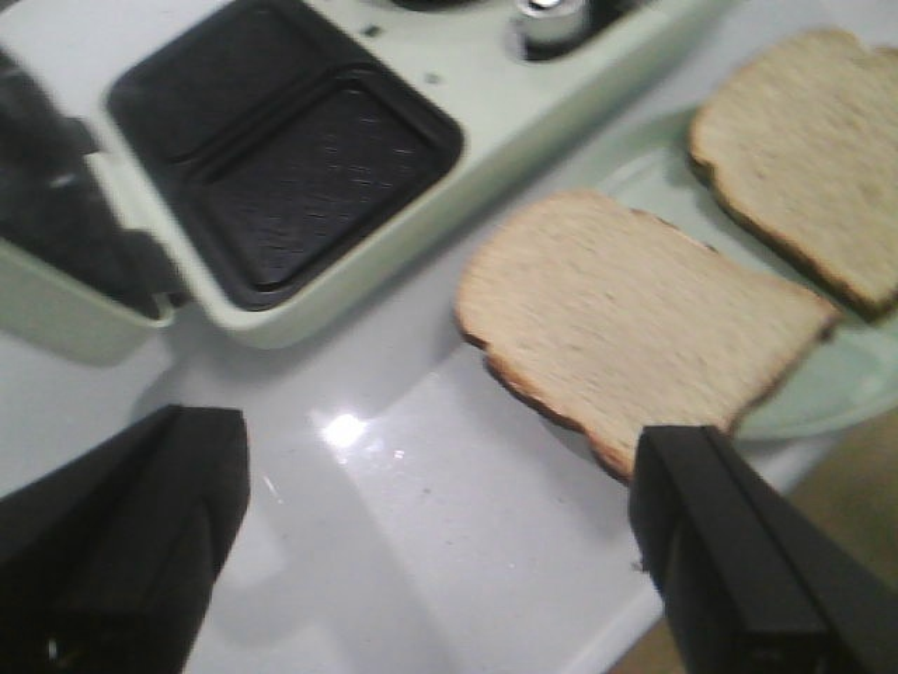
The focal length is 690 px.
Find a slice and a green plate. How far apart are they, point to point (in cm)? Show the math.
Slice: pixel (622, 326), depth ≈ 29.1 cm
Green plate: pixel (846, 382), depth ≈ 27.8 cm
Difference in the image plane ≈ 8.9 cm
Depth difference = 29.1 − 27.8 = 1.3 cm
Distance = √(difference in the image plane² + depth difference²) = √(8.9² + 1.3²) = 9.0 cm
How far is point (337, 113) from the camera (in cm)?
37.7
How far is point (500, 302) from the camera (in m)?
0.31
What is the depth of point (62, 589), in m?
0.07
